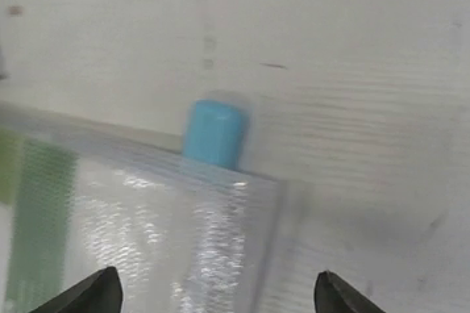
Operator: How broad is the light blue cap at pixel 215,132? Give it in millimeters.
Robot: 26 mm.
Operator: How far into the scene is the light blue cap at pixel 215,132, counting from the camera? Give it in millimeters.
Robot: 222 mm.
